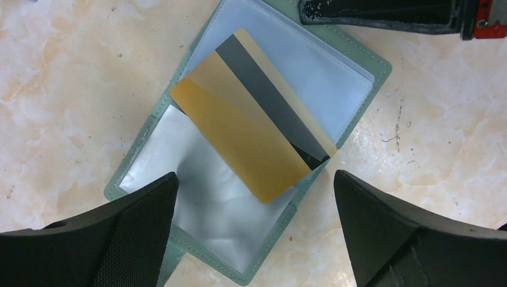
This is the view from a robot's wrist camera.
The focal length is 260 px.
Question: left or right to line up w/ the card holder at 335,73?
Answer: right

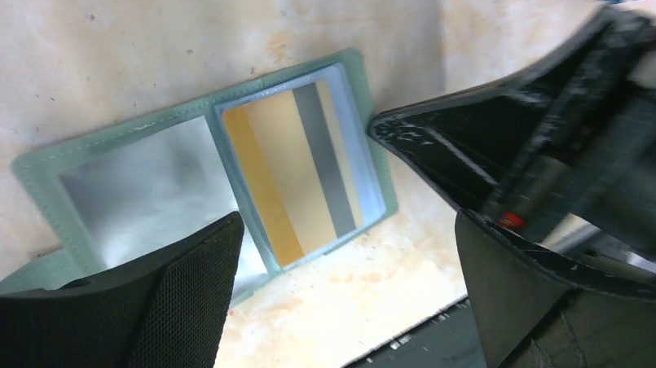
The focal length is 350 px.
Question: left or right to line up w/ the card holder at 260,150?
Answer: left

